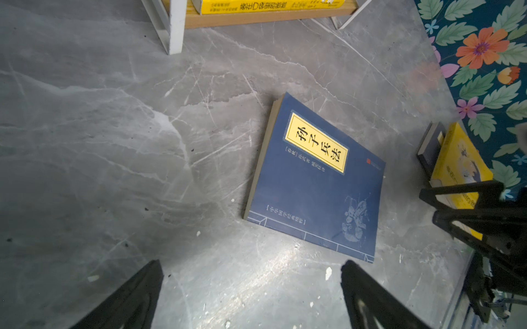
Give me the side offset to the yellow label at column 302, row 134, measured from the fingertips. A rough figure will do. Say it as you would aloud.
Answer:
two inches right
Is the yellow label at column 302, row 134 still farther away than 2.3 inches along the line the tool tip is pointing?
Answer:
yep
